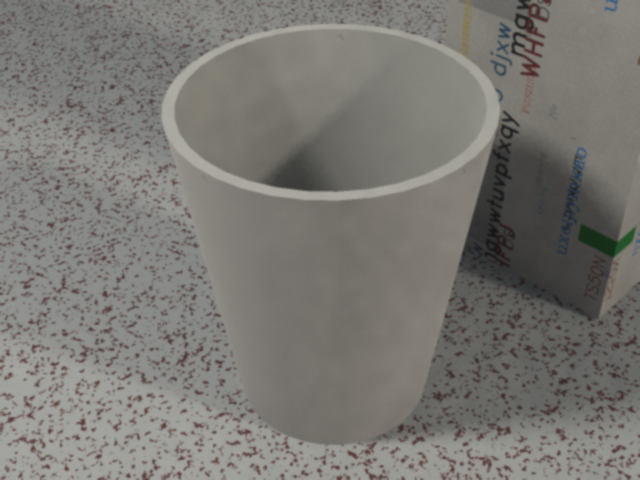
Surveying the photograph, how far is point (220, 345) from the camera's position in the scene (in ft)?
0.944

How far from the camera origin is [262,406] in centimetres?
25.7

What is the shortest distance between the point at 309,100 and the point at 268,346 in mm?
73

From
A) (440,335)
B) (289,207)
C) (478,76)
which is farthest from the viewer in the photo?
(440,335)

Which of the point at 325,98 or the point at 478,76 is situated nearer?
the point at 478,76

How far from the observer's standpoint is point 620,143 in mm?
255

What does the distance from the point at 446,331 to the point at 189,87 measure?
118 mm

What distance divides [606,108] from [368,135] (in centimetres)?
6.7

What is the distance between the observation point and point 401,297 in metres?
0.215

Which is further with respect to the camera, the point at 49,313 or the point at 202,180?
the point at 49,313

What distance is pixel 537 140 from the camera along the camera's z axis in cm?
27.6

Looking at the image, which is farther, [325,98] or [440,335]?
[440,335]

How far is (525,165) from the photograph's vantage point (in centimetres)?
28.4

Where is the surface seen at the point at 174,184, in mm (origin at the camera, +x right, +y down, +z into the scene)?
(-57, -22, 356)

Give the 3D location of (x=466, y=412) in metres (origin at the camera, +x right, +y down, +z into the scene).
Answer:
(0.043, 0.051, 0.265)

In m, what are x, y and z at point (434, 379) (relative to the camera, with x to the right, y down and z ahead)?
(0.035, 0.043, 0.275)

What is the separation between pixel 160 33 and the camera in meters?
0.457

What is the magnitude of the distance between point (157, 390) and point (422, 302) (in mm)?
95

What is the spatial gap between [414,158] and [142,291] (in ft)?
0.359

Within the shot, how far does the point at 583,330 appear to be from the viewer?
290 millimetres

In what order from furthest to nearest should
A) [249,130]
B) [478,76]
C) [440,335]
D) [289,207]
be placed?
[440,335], [249,130], [478,76], [289,207]

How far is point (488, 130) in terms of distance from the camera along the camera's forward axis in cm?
20.6

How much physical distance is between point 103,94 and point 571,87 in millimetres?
230
